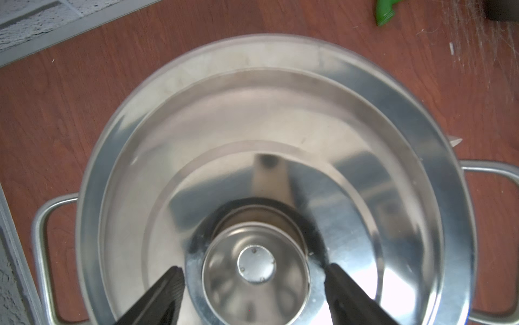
Up or down from the gripper's aim in the wrist cam: how far to the pot at x=271, y=136? Answer: Up: 5.3 cm.
Along the line the hand is pointing, how far ahead of the fingertips does the pot at x=271, y=136 lie? Answer: Approximately 4.4 cm.
Left/right offset of the pot at x=271, y=136 with respect to the end effector? Answer: Right: 0.9 cm.
